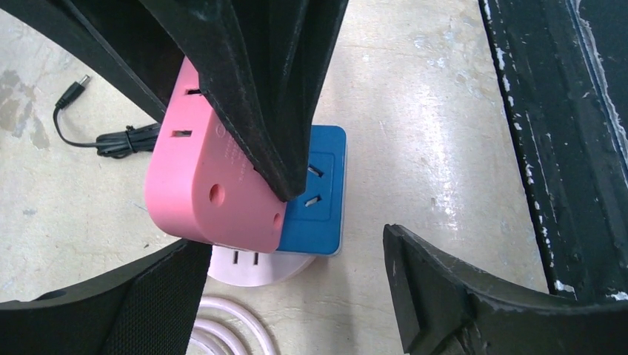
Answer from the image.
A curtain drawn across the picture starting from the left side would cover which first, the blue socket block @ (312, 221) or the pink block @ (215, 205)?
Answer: The pink block
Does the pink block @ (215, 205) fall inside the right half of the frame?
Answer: No
